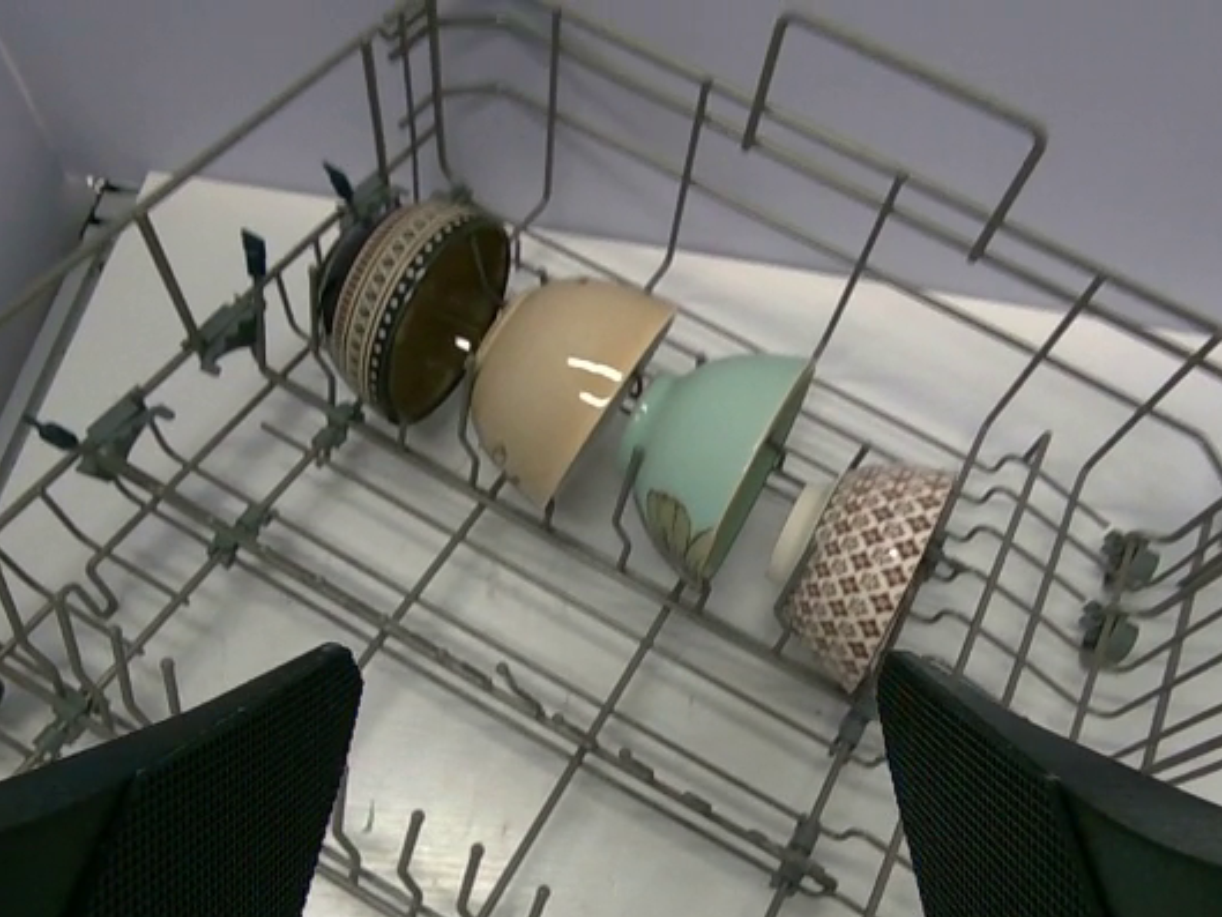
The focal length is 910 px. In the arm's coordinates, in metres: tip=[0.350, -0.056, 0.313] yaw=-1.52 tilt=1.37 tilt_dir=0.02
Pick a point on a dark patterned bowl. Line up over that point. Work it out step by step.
Dark patterned bowl: pixel (412, 306)
Spot straight below the gripper: (540, 894)
Error right in the image ≈ -0.076 m
Error up in the image ≈ 0.228 m
Image right, in the arm's axes = (cos(yaw), sin(yaw)) = (cos(-1.52), sin(-1.52)) = (0.051, -0.999)
Image up, in the arm's axes = (-sin(yaw), cos(yaw)) = (0.999, 0.051)
Move = error right × image right + error up × image up = -0.076 × (0.051, -0.999) + 0.228 × (0.999, 0.051) = (0.224, 0.088) m
New position = tip + move = (0.350, -0.056) + (0.224, 0.088) = (0.574, 0.032) m
Distance to move = √(0.224² + 0.088²) = 0.241 m
Lined up already (within 0.02 m)? 0.241 ≥ 0.02, so no
